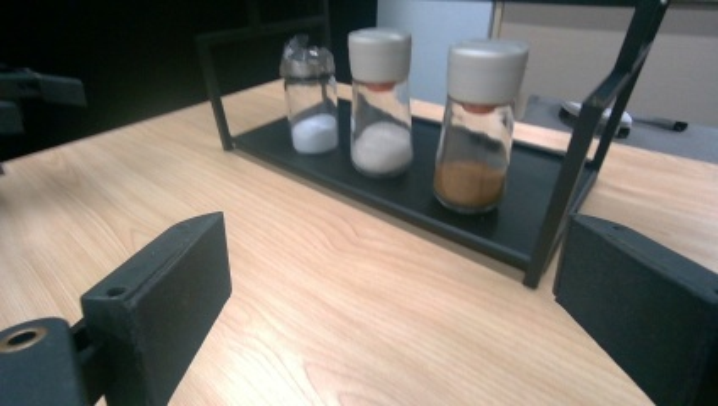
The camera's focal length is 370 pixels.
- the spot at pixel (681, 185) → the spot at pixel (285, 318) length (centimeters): 46.9
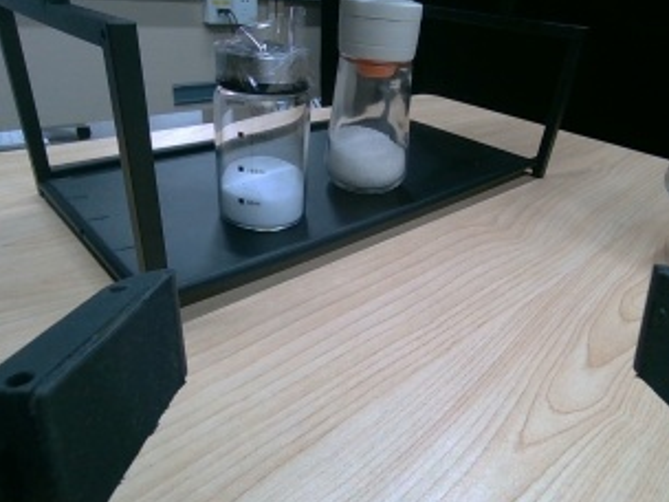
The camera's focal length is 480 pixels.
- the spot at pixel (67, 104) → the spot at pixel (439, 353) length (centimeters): 164.6
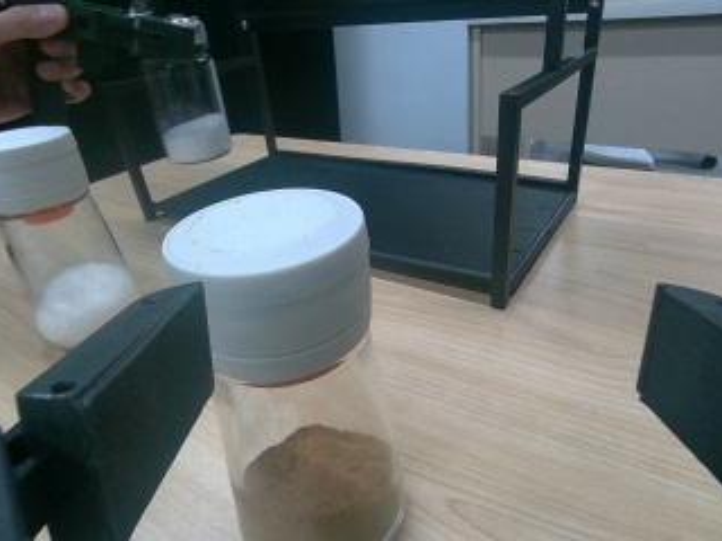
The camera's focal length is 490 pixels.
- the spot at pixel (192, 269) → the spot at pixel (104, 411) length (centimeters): 6.2
